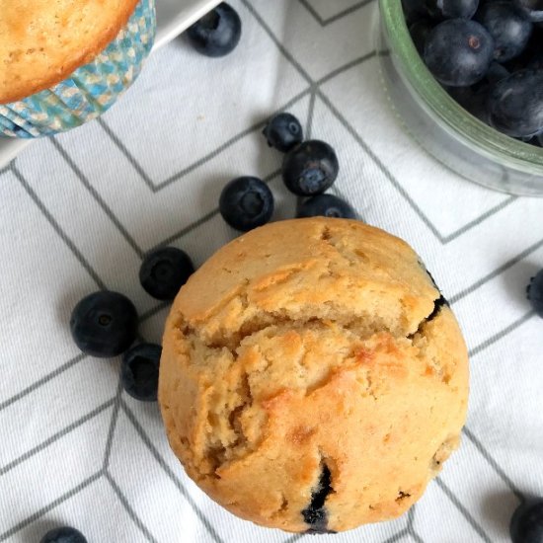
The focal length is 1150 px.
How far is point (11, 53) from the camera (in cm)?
24.2
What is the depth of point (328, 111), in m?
0.308
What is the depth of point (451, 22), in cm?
26.9
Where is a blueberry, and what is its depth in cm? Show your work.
Location: (458, 52)
Endpoints: (427, 66), (491, 37)
Size in the image = √((491 - 427)² + (66 - 37)²) = 70 px
Real size ≈ 1.6 cm
Distance = focal length · real size / size in the image = 1150 · 1.6 / 70 = 26.3 cm
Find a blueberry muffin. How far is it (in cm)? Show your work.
Location: (313, 375)
Endpoints: (298, 221), (328, 529)
Size in the image = √((328 - 298)² + (529 - 221)²) = 309 px
Real size ≈ 6.9 cm
Distance = focal length · real size / size in the image = 1150 · 6.9 / 309 = 25.7 cm
